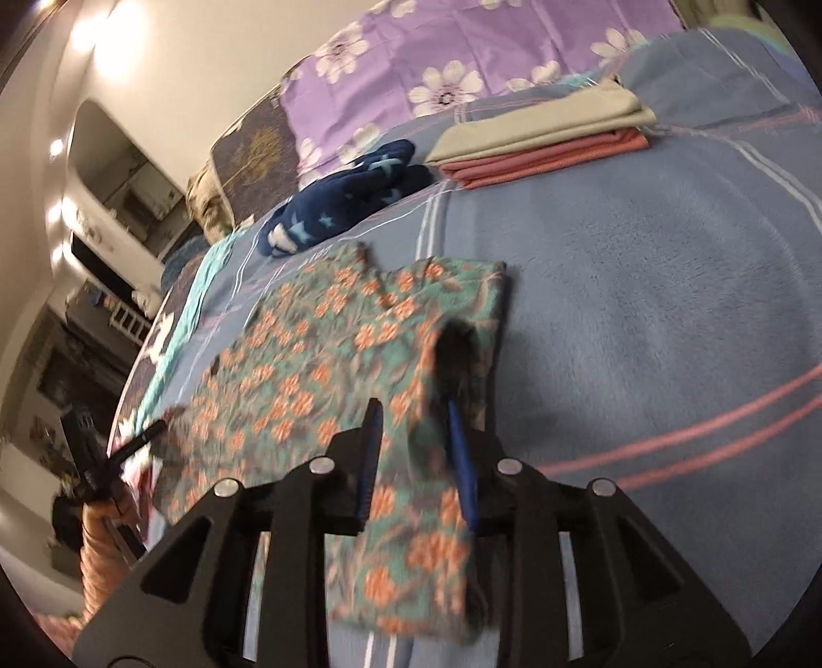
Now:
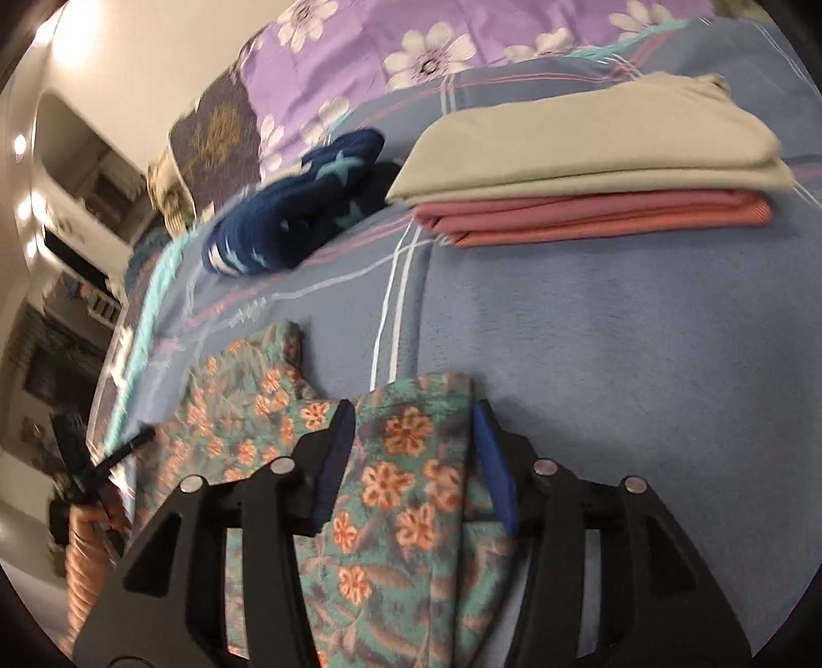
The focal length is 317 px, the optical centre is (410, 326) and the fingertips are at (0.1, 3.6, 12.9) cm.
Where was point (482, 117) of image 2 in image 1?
[480, 121]
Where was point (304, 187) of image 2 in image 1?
[361, 174]
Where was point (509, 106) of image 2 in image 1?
[503, 115]
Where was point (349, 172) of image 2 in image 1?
[392, 168]
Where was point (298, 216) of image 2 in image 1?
[357, 193]
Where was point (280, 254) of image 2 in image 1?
[346, 214]
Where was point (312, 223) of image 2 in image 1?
[366, 200]
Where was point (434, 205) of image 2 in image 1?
[453, 163]
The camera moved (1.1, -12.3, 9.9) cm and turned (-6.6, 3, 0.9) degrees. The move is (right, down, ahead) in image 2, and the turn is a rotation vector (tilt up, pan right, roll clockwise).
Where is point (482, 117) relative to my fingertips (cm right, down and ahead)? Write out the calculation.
In image 1: (480, 121)
Lens distortion: too large to triangulate
Depth by eye ≈ 16.3 cm
Right of the camera ≈ 4.5 cm
Down from the camera ≈ -13.0 cm
Offset = (right, down, depth) − fingertips = (4.5, -13.0, 16.3) − (0.1, 3.6, 12.9) = (4.4, -16.6, 3.4) cm
Between the fingers? no
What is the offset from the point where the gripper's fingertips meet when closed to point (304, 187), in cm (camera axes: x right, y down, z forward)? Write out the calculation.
In image 1: (361, 174)
Lens distortion: too large to triangulate
Depth by eye ≈ 27.8 cm
Right of the camera ≈ -10.4 cm
Down from the camera ≈ -13.7 cm
Offset = (right, down, depth) − fingertips = (-10.4, -13.7, 27.8) − (0.1, 3.6, 12.9) = (-10.5, -17.3, 14.9) cm
Between the fingers? no
